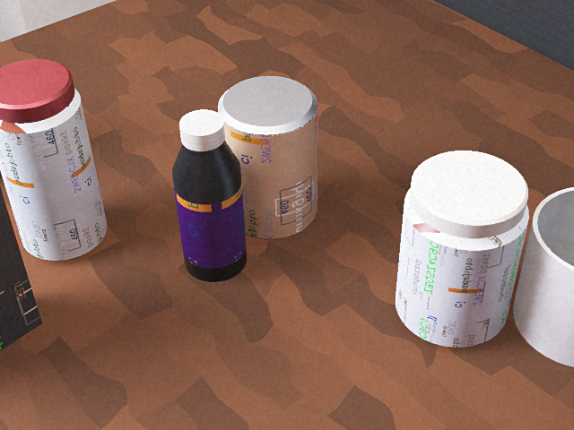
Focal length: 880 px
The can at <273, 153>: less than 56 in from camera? yes
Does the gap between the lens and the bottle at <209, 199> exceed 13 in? yes
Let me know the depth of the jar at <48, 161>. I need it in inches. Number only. 24.1
